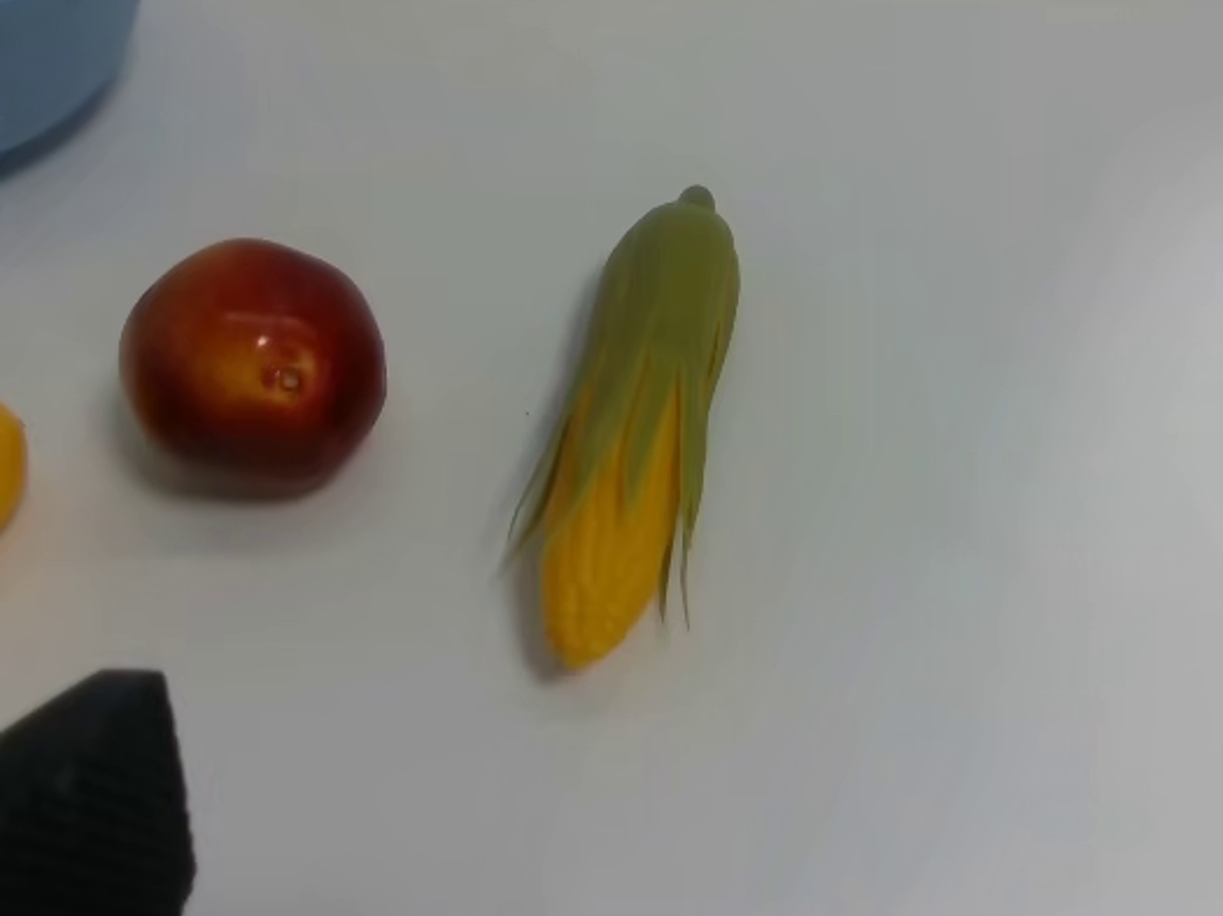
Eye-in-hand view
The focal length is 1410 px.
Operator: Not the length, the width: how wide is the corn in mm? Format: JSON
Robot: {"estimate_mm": 49}
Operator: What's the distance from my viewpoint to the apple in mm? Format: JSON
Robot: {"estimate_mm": 417}
